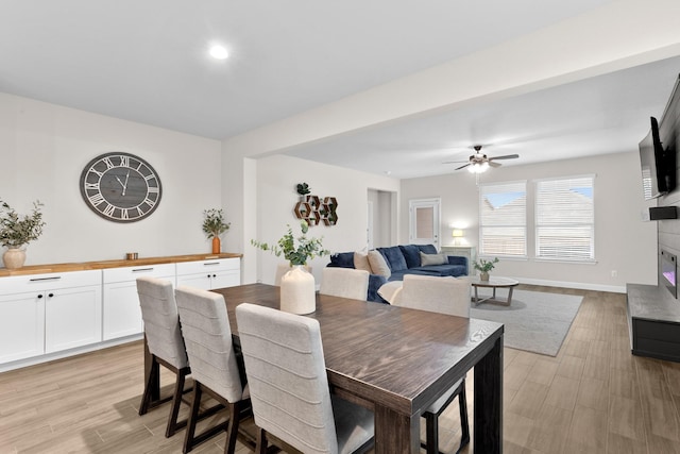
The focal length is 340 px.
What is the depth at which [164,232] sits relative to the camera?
425cm

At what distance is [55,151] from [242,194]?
1963 mm

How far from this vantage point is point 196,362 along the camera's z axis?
180 cm

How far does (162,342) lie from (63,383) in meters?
1.43

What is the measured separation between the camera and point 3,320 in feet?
9.30

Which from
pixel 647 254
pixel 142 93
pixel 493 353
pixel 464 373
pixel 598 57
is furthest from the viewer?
pixel 647 254

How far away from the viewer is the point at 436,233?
8.25 meters

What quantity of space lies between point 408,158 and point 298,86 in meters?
3.56

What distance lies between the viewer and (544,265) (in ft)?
22.2

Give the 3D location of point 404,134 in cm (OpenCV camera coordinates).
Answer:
(89, -129, 466)

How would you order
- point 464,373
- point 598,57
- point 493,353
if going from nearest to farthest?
point 464,373
point 493,353
point 598,57

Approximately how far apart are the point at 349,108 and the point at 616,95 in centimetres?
265

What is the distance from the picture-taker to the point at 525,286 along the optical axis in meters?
6.64

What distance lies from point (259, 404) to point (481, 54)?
2632 mm

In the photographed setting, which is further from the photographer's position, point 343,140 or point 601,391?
point 343,140

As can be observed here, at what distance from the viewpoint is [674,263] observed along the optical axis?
138 inches

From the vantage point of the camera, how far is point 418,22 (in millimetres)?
2127

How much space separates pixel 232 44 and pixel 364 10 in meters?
0.97

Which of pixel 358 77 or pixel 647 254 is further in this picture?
pixel 647 254

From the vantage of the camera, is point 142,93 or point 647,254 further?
point 647,254

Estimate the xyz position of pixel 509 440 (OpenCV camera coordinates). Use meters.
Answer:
(0.99, 1.25, 1.96)

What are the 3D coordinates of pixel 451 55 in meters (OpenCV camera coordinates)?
(0.83, -1.29, 2.52)

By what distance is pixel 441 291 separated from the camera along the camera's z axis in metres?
2.09
